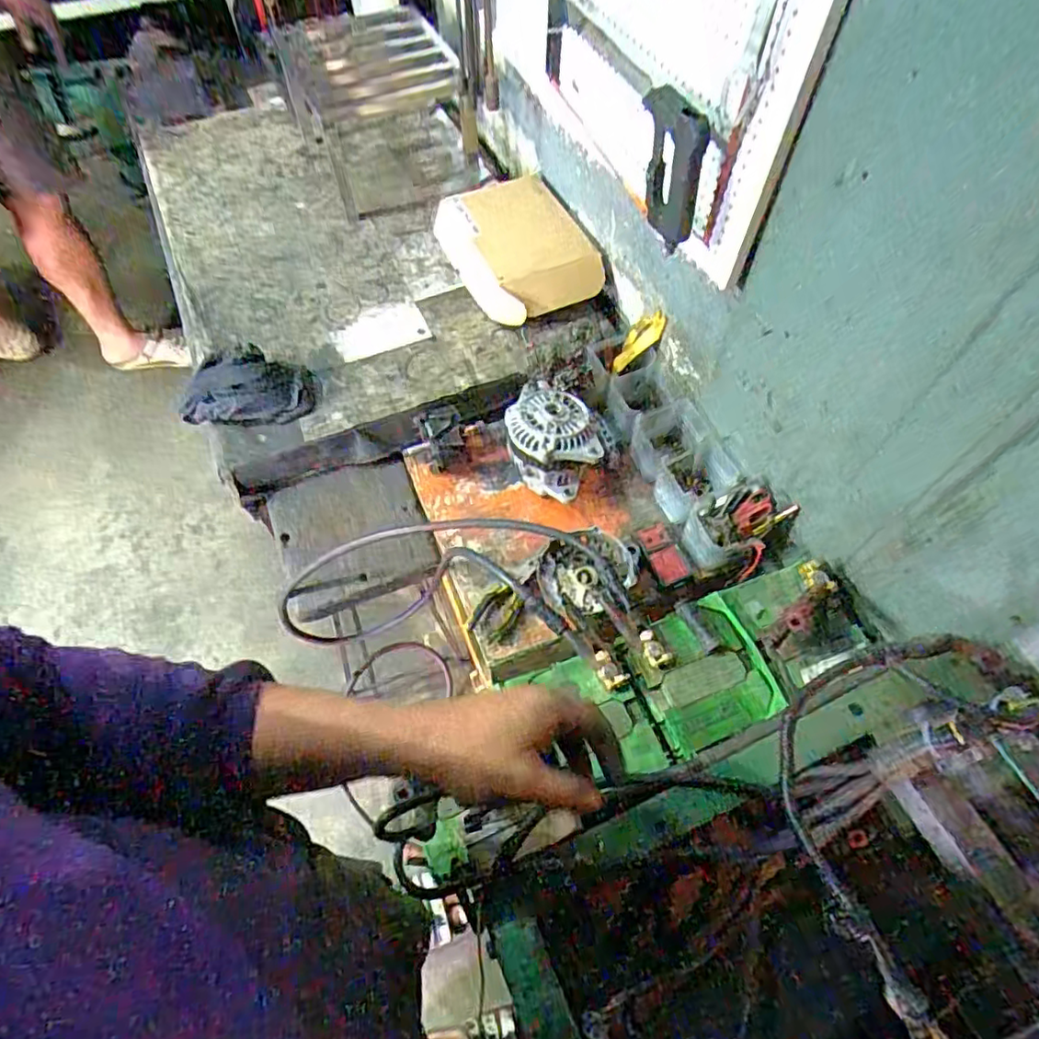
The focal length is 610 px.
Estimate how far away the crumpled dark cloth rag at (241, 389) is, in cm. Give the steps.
Edge pixels: (185, 391), (319, 391)
True size: about 22.3 cm
Apparent size = 319 - 185 = 134 px
Distance = focal length * true size / apparent size = 610 * 22.3 / 134 = 101.5 cm
